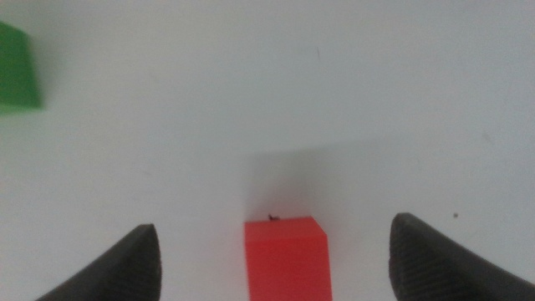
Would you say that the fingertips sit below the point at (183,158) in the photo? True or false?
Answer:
true
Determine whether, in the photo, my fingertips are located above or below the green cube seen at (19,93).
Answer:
below
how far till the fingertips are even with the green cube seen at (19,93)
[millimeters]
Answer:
118
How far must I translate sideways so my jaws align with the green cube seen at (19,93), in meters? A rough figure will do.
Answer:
left by 0.15
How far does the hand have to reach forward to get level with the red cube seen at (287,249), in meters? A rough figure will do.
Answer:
0.08
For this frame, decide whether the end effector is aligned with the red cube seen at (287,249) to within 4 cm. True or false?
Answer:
false
